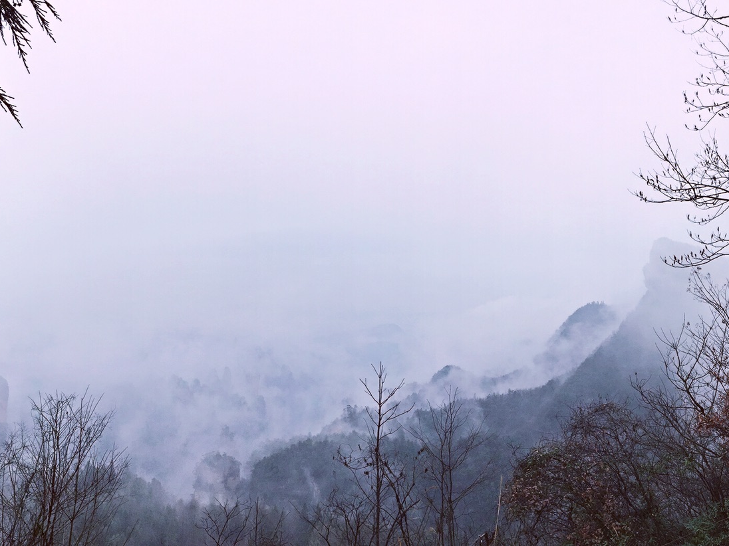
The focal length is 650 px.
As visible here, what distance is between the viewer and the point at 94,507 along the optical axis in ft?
20.7

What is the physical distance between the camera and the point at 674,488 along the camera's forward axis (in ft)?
41.7

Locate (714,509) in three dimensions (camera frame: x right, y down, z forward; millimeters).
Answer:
(5549, 3820, 11283)

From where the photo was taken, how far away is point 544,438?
14.5 meters

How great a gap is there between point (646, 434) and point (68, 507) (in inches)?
433

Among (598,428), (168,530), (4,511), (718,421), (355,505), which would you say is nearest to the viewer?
(355,505)

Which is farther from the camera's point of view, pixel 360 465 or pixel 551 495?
pixel 551 495

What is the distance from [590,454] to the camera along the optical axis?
13.2 m

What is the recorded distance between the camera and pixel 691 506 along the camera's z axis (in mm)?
12373

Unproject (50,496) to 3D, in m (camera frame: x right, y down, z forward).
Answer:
(-2.90, 2.07, 5.74)

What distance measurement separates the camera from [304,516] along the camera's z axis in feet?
19.8

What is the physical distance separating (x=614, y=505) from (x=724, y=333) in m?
4.07

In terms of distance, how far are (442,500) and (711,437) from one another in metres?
8.42

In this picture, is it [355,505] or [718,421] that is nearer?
[355,505]

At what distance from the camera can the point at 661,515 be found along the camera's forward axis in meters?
12.4

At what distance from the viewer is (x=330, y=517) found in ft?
20.2

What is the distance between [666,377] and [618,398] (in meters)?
11.0

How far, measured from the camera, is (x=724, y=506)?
37.6 feet

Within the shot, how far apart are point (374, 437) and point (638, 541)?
25.4 feet

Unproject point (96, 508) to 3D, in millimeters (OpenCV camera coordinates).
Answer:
(-2711, 2379, 6322)

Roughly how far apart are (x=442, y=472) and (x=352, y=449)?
1782 millimetres

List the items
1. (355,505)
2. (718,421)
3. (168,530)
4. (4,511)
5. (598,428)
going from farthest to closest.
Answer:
(168,530)
(598,428)
(718,421)
(4,511)
(355,505)

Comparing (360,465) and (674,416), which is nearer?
(360,465)
